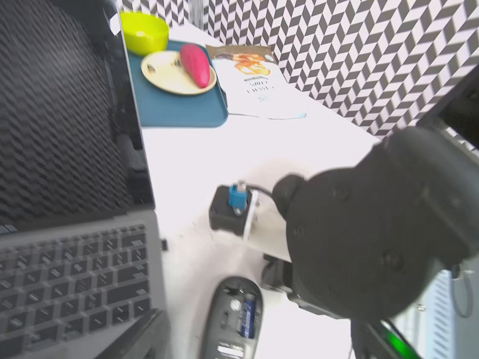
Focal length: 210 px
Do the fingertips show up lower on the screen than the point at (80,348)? No
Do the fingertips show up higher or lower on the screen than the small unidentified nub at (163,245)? Lower
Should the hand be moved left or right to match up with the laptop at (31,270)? Left
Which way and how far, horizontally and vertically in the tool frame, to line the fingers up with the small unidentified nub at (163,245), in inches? Left by 3.7 inches and down by 3.4 inches
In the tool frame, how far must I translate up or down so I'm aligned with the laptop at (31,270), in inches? Down by 2.9 inches
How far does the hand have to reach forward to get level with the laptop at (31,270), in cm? About 8.9 centimetres
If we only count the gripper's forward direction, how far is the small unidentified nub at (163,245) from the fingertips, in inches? About 5.4 inches
